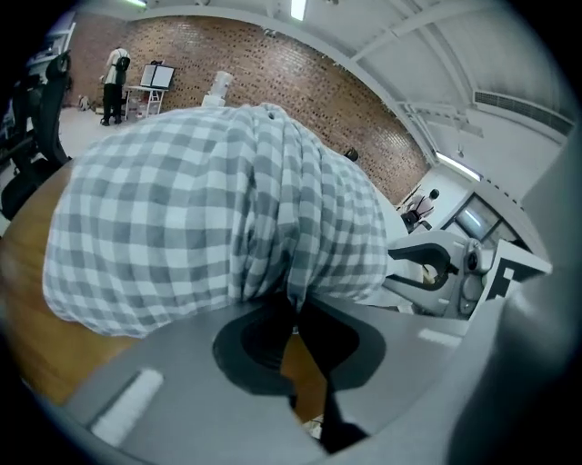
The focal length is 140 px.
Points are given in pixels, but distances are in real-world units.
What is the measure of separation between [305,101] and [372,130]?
175.8 cm

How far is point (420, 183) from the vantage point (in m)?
3.80

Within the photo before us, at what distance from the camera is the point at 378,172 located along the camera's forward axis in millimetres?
3498

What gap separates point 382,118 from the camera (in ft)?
8.25

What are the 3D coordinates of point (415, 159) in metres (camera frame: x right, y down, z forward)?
(3.737, -2.211, 3.291)

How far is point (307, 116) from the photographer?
2.44 meters

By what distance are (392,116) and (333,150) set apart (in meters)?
1.87

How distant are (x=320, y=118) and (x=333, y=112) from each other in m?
0.33

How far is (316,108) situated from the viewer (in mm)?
2336

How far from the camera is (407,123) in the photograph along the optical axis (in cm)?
248.6

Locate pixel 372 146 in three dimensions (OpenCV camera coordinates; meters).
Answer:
(1.952, -2.131, 2.996)

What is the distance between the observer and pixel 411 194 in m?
3.97

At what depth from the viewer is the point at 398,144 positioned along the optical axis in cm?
298.5

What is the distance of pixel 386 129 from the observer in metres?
2.70

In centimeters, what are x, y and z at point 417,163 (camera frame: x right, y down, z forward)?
(394.9, -213.6, 339.8)
